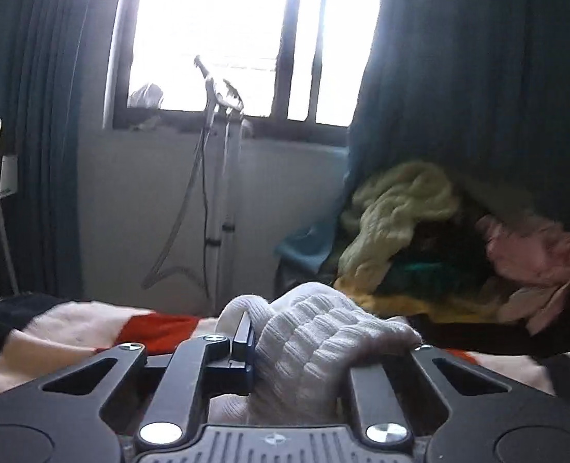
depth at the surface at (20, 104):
1.4 metres.
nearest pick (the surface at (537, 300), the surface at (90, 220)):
The surface at (537, 300).
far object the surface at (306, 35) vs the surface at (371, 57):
The surface at (306, 35).
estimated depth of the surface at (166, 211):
1.6 metres.
